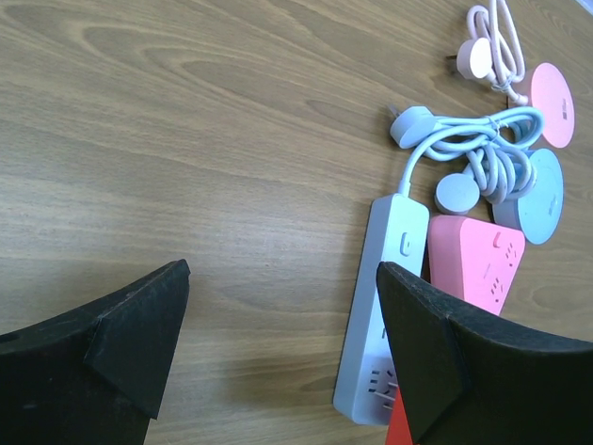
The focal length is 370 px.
At what distance from the camera does the spot at (169, 65) appear? Answer in cm. Round it. Answer in JSON.
=> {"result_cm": 24}
At what distance from the camera does the spot at (215, 37) appear? Answer in cm. Round it. Answer in JSON.
=> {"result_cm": 25}
At what distance from the camera does the spot at (408, 57) appear? Answer in cm. Round it. Answer in JSON.
=> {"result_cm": 35}
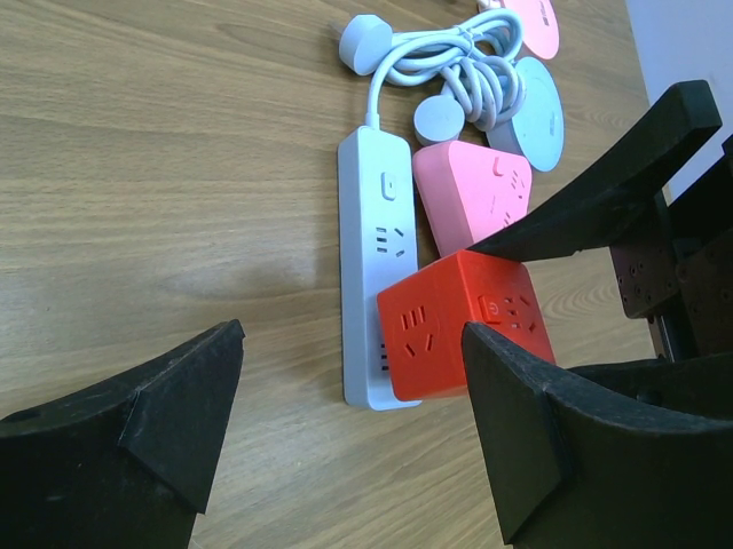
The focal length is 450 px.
At what distance from the camera does the spot at (481, 358) appear? Answer in cm. Round it. Answer in JSON.
=> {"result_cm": 13}
At what distance from the camera does the spot at (664, 222) appear? Answer in cm. Round it. Answer in JSON.
=> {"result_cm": 19}
At what distance from the camera does the spot at (135, 159) appear? Answer in cm. Round it. Answer in JSON.
=> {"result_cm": 22}
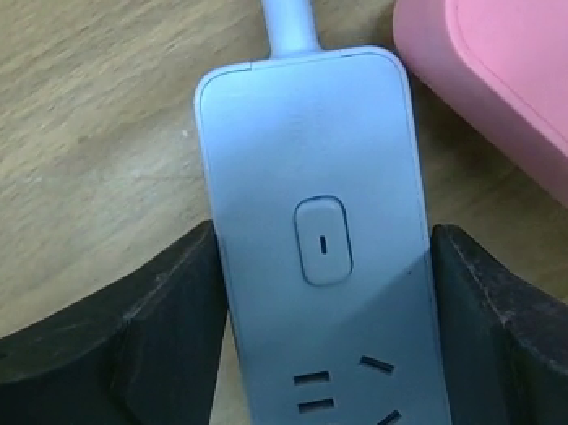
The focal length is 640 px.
At what distance from the camera does the spot at (252, 373) appear? Answer in cm. Round it. Answer in JSON.
=> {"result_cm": 14}
At what distance from the camera does the spot at (445, 315) appear? Answer in cm. Round it. Answer in JSON.
=> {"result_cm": 13}
At what distance from the camera does the spot at (46, 211) appear? Answer in cm. Round it. Answer in JSON.
=> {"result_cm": 17}
